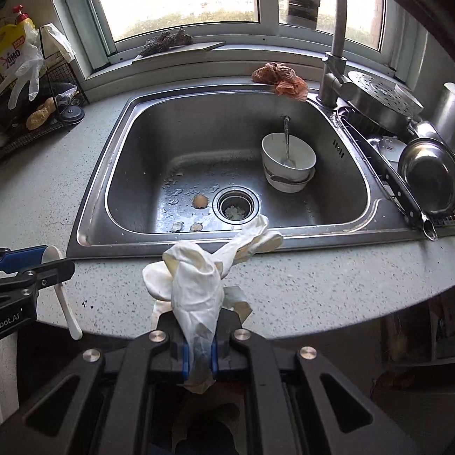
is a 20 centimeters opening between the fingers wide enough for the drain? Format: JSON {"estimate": true}
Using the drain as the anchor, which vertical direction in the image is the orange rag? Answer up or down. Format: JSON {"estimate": "up"}
